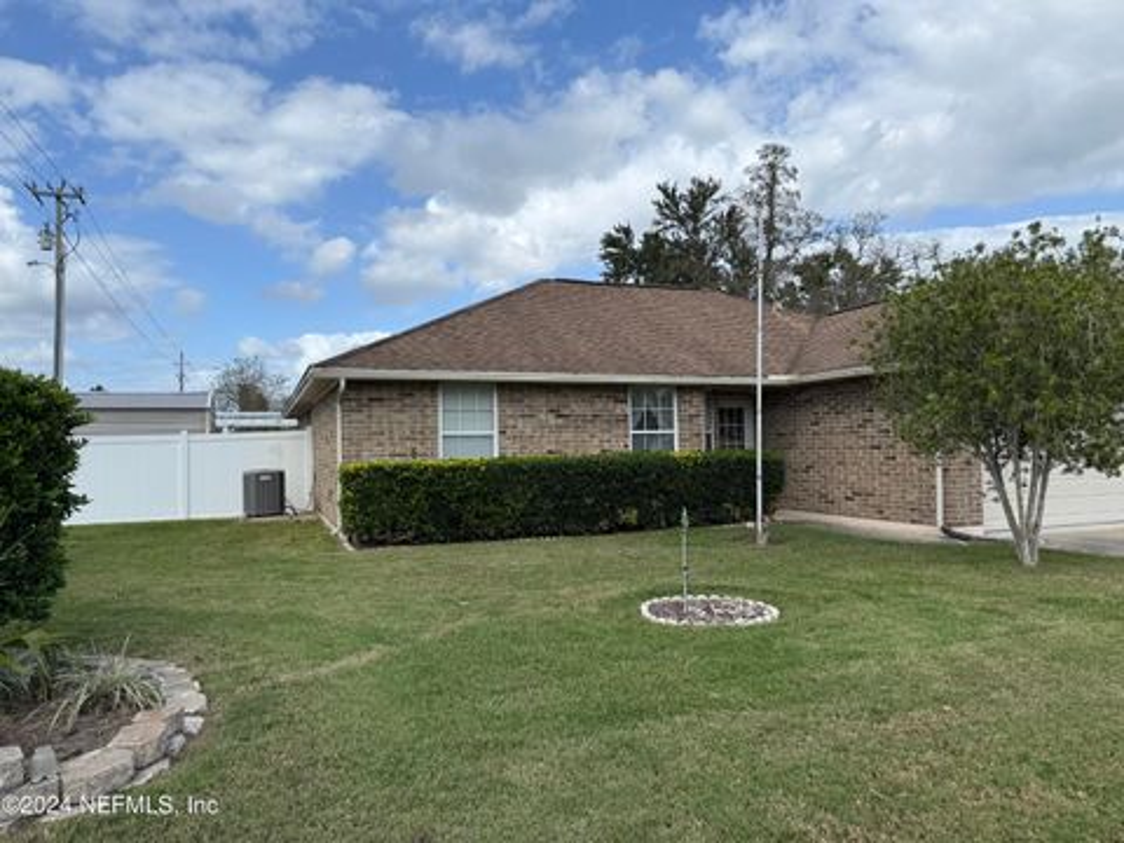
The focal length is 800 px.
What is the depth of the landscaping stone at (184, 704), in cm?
434.4
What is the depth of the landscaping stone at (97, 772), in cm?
340.8
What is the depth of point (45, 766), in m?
3.40
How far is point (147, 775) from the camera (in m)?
3.56
